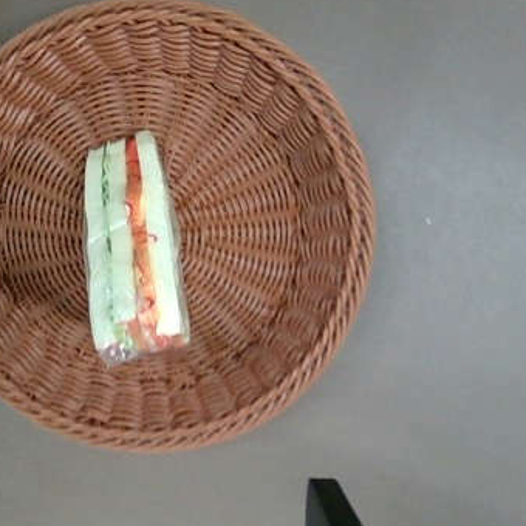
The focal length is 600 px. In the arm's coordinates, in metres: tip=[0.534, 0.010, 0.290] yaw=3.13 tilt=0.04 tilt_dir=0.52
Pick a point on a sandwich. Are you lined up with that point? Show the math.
Sandwich: pixel (133, 248)
Spot straight below the gripper: (165, 334)
Gap right in the picture ≈ -0.020 m
Gap up in the picture ≈ 0.044 m
Picture right, in the arm's axes = (cos(yaw), sin(yaw)) = (cos(3.13), sin(3.13)) = (-1.000, 0.012)
Picture up, in the arm's axes = (-sin(yaw), cos(yaw)) = (-0.012, -1.000)
Move = gap right × picture right + gap up × picture up = -0.020 × (-1.000, 0.012) + 0.044 × (-0.012, -1.000) = (0.019, -0.044) m
Goal = tip + move = (0.534, 0.010) + (0.019, -0.044) = (0.553, -0.034) m
Distance to move = √(0.019² + (-0.044)²) = 0.048 m
Lined up (within 0.02 m)? 0.048 ≥ 0.02, so no
